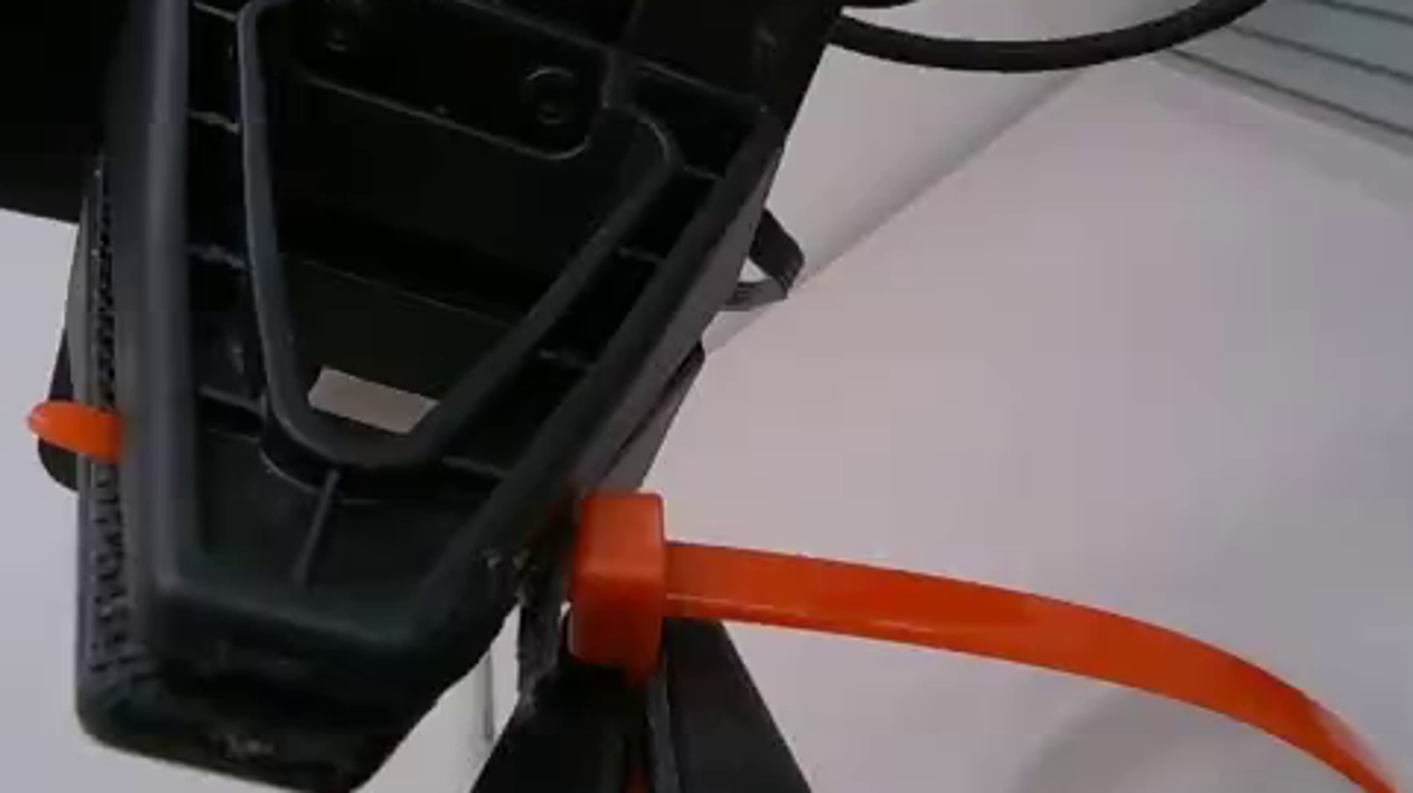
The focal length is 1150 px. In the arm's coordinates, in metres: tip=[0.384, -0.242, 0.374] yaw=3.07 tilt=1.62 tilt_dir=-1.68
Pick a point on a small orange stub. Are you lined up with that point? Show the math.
Small orange stub: at (618, 571)
Spot straight below the gripper: (639, 644)
Gap right in the picture ≈ 0.010 m
Gap up in the picture ≈ -0.011 m, ignoring height (the point only appears above the landing spot because of the viewpoint)
Picture right, in the arm's axes = (cos(yaw), sin(yaw)) = (cos(3.07), sin(3.07)) = (-0.997, 0.072)
Picture up, in the arm's axes = (-sin(yaw), cos(yaw)) = (-0.072, -0.997)
Move = gap right × picture right + gap up × picture up = 0.010 × (-0.997, 0.072) + (-0.011) × (-0.072, -0.997) = (-0.009, 0.012) m
Target = tip + move = (0.384, -0.242) + (-0.009, 0.012) = (0.375, -0.230) m
Length of the move = √((-0.009)² + 0.012²) = 0.015 m
Lined up (within 0.02 m)? 0.015 < 0.02, so yes
